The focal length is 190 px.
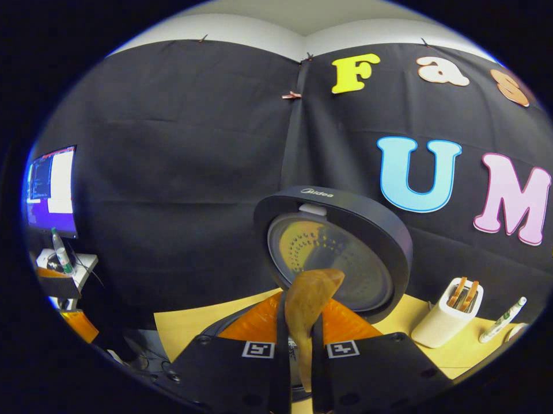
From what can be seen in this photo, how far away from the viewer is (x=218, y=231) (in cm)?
105.0

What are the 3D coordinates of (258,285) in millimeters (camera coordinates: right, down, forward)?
(-133, 609, 1172)

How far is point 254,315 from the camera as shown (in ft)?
0.324

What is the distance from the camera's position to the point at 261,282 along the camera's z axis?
1.182 m

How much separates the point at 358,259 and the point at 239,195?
3.105 ft

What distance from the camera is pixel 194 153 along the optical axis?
91.5 cm

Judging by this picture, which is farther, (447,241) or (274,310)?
(447,241)

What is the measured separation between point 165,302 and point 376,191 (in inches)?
54.52

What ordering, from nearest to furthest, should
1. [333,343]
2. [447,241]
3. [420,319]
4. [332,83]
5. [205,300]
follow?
[333,343]
[420,319]
[447,241]
[332,83]
[205,300]

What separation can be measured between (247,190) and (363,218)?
981mm

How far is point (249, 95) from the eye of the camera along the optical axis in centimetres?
97.8

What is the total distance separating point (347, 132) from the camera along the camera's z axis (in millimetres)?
711

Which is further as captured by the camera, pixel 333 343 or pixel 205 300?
pixel 205 300

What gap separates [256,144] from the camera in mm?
1055

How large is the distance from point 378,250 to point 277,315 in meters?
0.109

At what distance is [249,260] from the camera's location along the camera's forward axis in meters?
1.166

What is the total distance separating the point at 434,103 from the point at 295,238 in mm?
761

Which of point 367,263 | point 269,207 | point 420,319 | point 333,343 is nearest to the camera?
point 333,343

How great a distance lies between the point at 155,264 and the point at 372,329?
3.734 feet

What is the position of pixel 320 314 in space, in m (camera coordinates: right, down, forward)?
(0.025, 0.076, 0.095)

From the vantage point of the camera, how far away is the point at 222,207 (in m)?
1.042

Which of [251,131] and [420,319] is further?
[251,131]

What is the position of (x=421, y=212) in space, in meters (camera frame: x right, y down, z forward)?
(0.524, 0.019, 0.524)
